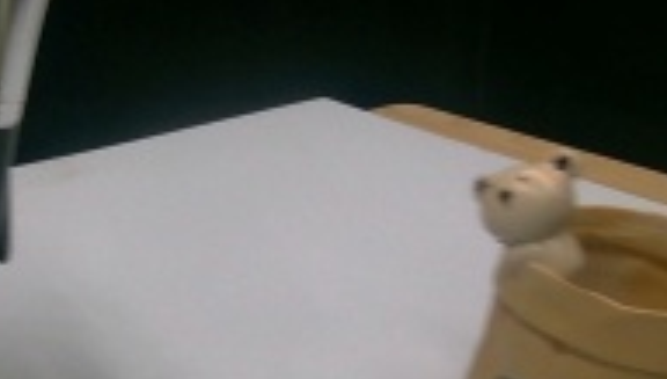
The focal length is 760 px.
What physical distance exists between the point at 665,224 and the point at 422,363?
109 mm

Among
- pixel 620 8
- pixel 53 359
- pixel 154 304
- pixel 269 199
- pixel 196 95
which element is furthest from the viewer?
pixel 620 8

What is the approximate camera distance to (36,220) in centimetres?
46.0

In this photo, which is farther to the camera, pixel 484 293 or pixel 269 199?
pixel 269 199

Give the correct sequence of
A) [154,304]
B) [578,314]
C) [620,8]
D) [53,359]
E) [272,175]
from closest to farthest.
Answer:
[578,314] → [53,359] → [154,304] → [272,175] → [620,8]

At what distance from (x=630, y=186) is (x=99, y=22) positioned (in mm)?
648

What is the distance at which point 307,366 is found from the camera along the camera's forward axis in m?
0.314

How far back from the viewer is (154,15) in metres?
0.978

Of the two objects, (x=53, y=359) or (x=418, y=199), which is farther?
(x=418, y=199)

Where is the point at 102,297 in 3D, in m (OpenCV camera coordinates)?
(-0.117, 0.054, 0.369)

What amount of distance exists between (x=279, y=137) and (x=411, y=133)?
0.104 metres

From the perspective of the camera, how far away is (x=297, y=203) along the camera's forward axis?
48.4 centimetres

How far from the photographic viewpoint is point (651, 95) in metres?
1.543

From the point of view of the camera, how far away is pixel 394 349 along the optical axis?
1.071 ft

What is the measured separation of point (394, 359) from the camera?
0.319 meters

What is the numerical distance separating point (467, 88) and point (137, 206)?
120.5 centimetres

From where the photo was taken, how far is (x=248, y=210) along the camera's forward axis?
476 mm

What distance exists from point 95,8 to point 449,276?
0.678m

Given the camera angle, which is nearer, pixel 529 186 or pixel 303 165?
pixel 529 186

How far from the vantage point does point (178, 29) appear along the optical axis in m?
1.010

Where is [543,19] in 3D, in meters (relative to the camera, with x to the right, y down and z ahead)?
(0.394, -0.318, 1.523)

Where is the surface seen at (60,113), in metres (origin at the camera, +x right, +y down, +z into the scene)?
(-0.333, -0.093, 0.907)

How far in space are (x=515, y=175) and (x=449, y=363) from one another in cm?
11.2
